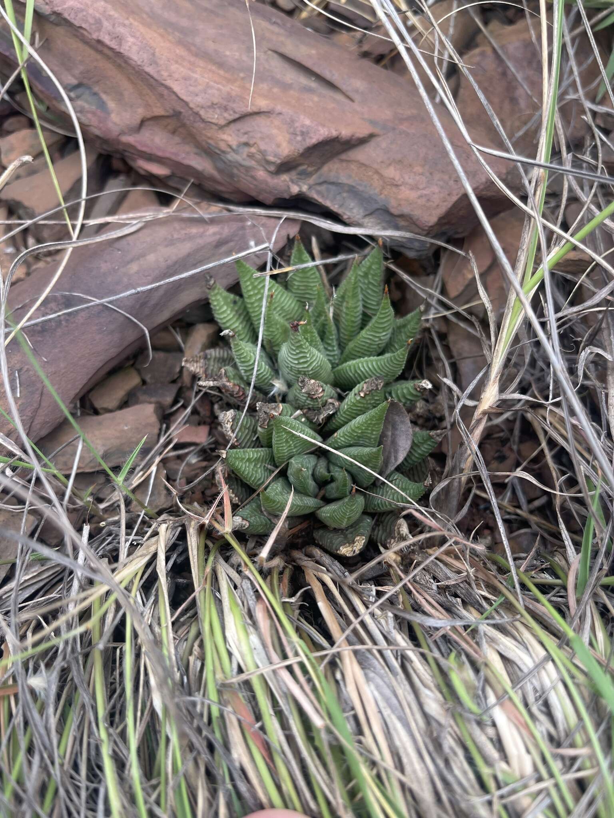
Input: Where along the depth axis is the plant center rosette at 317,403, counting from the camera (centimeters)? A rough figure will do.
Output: 29 centimeters, roughly.
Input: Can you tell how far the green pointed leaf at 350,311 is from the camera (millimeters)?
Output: Close to 304 millimeters.
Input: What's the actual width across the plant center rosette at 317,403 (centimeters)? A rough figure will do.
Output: 7 centimeters
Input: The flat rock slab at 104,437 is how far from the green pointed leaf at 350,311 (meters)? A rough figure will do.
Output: 0.10 meters or so.
